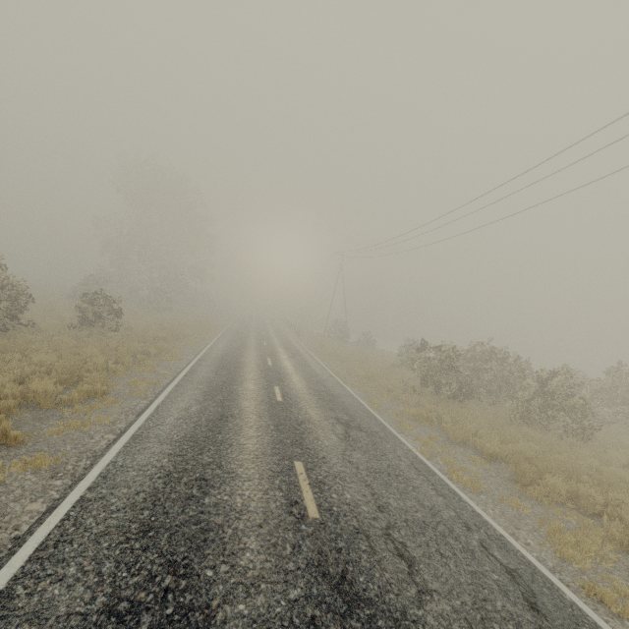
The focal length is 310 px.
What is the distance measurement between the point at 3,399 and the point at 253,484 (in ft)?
22.6

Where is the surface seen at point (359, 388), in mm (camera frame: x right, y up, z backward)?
(2241, -3718, -15758)

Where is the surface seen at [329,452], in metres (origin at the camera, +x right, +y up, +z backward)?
(0.36, -3.29, -7.50)

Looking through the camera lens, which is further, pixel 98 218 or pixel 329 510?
pixel 98 218

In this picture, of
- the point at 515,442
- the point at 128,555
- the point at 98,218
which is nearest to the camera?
the point at 128,555

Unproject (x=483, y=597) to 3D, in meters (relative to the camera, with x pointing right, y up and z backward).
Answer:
(2.22, -3.72, -4.14)

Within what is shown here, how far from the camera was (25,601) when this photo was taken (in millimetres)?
3129

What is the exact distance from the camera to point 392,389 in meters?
16.5

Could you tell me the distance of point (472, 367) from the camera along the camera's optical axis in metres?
19.7

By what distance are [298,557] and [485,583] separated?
2.66 meters

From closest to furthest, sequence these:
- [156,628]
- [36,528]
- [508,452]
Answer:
[156,628]
[36,528]
[508,452]

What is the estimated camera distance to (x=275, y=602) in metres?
3.49

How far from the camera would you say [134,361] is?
1348 cm

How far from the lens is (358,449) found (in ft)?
26.3

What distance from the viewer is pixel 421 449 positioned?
8953mm

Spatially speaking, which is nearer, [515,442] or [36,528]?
[36,528]

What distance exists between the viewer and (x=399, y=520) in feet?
17.7

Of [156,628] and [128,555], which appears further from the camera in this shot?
[128,555]

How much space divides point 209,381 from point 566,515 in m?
10.8

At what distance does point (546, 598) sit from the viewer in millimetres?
4387

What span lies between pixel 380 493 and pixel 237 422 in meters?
4.03
